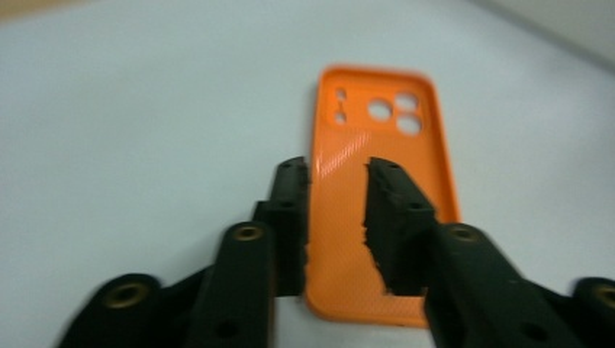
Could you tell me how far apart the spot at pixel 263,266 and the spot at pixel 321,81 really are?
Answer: Around 7.3in
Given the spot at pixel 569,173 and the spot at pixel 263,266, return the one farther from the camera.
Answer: The spot at pixel 569,173
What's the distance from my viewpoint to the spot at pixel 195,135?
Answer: Around 8.0in
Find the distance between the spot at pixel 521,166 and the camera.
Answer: Around 8.1in
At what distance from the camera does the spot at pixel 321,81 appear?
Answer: Around 9.0in
